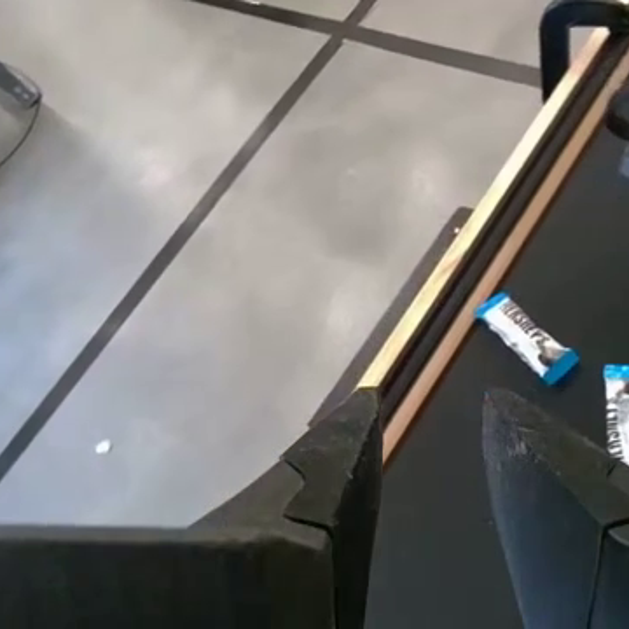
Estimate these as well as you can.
the stray blue-and-white sweet at (547, 357) left or right of hand: Right.
forward distance from the gripper tips along the approach axis to the stray blue-and-white sweet at (547, 357): 12.4 inches.
